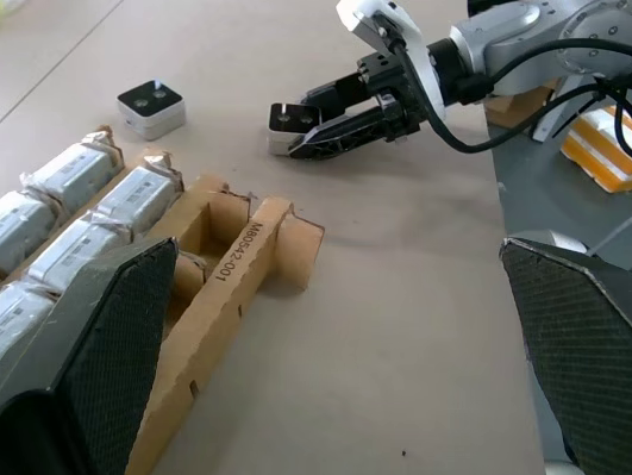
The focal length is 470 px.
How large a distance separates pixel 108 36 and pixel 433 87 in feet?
1.033

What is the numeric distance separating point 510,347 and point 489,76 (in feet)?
0.602

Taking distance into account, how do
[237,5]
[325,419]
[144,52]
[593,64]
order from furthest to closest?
1. [237,5]
2. [144,52]
3. [593,64]
4. [325,419]

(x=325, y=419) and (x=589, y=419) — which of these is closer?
(x=589, y=419)

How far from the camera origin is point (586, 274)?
77 mm

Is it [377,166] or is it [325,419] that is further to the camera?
[377,166]

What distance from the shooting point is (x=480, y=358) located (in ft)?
0.849

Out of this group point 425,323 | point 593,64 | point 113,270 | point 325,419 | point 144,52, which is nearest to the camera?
point 113,270

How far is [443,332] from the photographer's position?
0.266 m

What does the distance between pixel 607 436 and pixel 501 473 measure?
0.174 meters

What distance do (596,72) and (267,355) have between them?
0.295 meters

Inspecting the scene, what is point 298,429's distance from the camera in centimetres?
22.2

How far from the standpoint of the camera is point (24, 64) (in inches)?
15.09

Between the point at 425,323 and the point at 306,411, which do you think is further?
the point at 425,323

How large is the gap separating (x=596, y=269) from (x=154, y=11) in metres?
0.502

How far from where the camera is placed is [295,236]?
0.257 metres

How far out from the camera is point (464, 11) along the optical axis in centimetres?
53.1

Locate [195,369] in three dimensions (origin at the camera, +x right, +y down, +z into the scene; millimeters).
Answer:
(-54, 60, 210)

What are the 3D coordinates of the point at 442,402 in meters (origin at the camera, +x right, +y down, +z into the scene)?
(0.063, 0.083, 0.240)

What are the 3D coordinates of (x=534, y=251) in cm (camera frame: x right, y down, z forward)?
(4.2, 0.3, 9.2)

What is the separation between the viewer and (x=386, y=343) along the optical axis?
25.7cm

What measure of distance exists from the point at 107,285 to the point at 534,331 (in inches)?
3.06

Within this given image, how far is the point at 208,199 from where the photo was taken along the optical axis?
265 millimetres
